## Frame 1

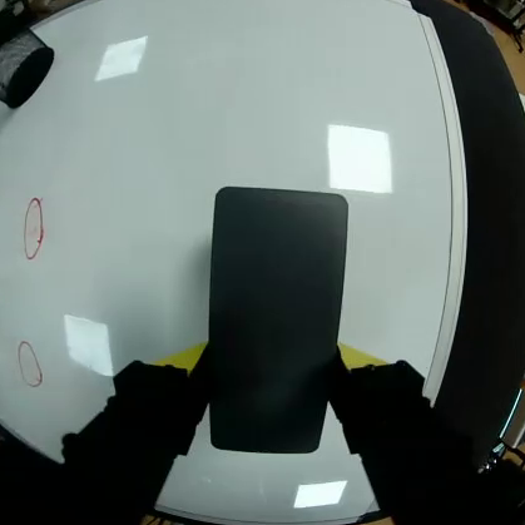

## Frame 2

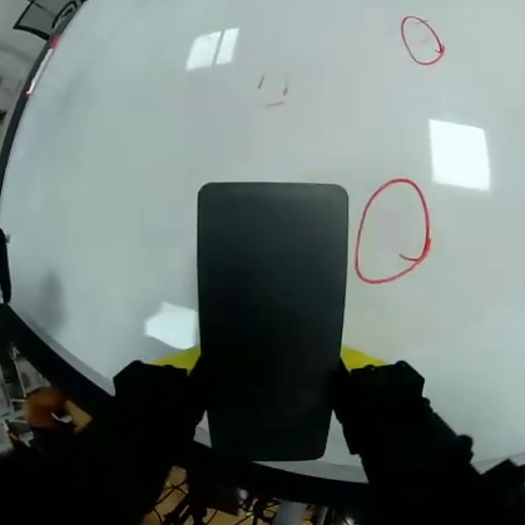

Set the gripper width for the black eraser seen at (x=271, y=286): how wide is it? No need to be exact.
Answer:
5 centimetres
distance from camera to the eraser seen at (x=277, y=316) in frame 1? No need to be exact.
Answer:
9 centimetres
